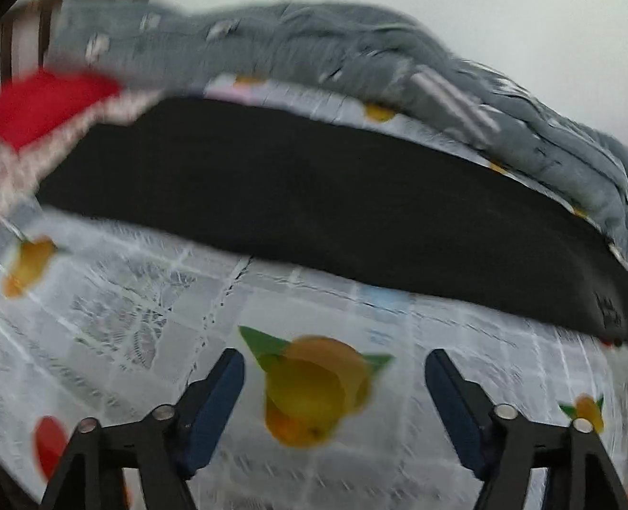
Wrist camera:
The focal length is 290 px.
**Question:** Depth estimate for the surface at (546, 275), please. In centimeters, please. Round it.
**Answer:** 23

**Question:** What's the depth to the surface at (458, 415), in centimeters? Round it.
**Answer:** 7

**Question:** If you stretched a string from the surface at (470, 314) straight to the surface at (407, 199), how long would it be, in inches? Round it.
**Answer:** 5

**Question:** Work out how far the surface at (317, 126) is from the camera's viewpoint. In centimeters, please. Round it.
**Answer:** 39

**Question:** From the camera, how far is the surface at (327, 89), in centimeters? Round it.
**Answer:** 48

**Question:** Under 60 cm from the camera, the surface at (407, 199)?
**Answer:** Yes

